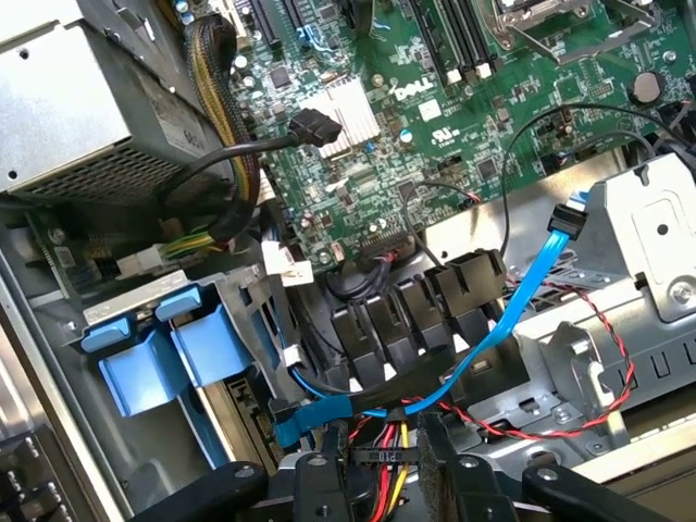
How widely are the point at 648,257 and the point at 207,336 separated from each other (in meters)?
0.227

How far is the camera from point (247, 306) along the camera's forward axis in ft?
0.665

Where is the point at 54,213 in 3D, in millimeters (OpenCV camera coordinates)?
(-130, -23, 189)

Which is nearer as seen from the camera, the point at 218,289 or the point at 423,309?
the point at 218,289

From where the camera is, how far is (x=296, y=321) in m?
0.258

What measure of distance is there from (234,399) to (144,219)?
0.139 meters

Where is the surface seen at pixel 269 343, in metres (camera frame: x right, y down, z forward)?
(-0.039, 0.039, 0.215)

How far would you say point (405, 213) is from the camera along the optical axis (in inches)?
11.17

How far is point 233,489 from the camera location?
0.087 m

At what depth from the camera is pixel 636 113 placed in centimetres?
25.8

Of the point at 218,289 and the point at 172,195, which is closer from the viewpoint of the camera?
the point at 218,289

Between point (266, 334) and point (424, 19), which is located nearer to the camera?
point (266, 334)

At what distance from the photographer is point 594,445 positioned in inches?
7.05

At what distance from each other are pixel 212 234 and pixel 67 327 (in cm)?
8.4

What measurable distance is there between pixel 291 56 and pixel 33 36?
0.174 metres

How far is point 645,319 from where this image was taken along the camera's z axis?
23.1cm

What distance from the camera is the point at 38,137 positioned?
15.5 centimetres

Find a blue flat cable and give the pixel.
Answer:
(522, 294)
